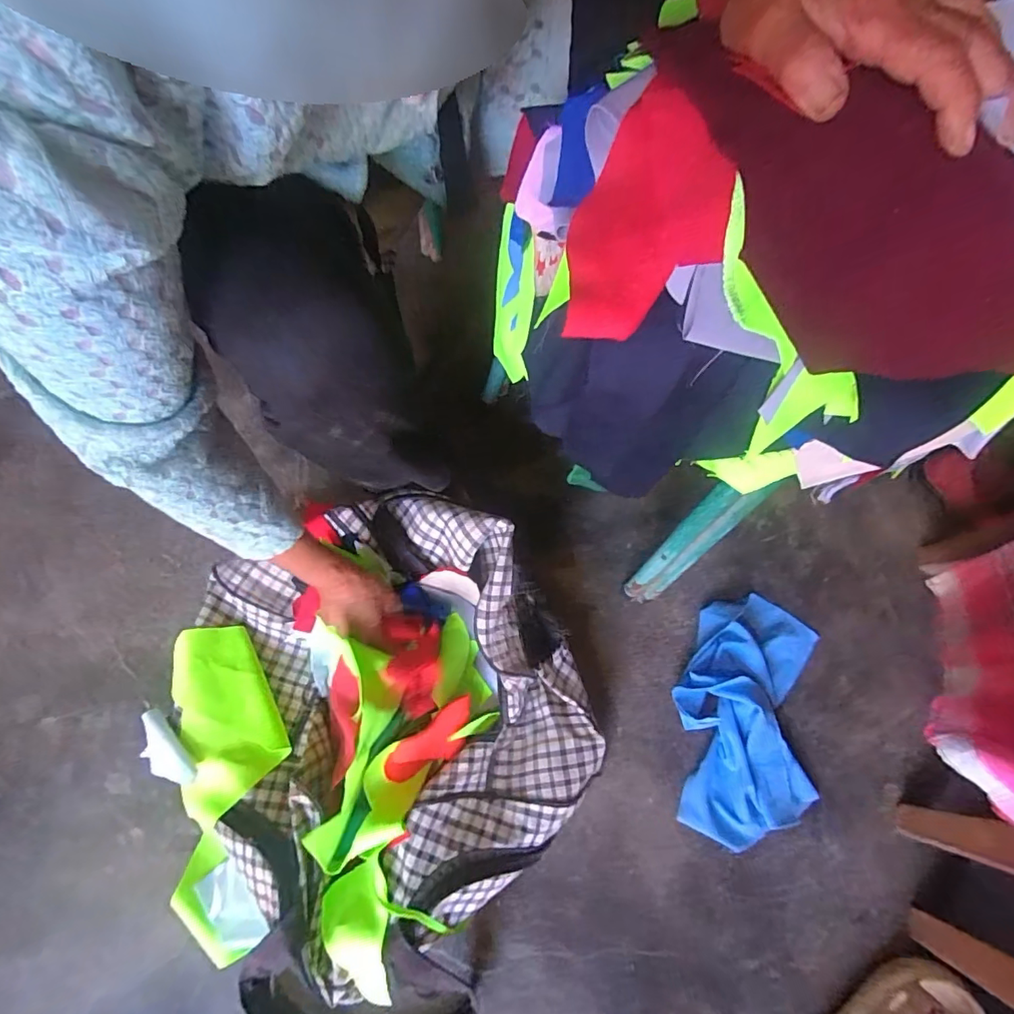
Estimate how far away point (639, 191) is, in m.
0.259
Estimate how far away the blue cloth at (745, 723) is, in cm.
60.6
